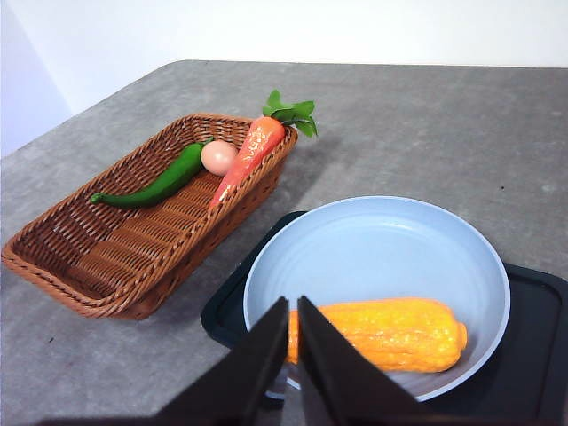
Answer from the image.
<question>Tell me how far into the scene the spot at (72, 313) sits, measured from the camera. Round it.</question>
<answer>Close to 39 centimetres.</answer>
<question>Give the pixel coordinates of a light-blue plate.</question>
<answer>(373, 240)</answer>
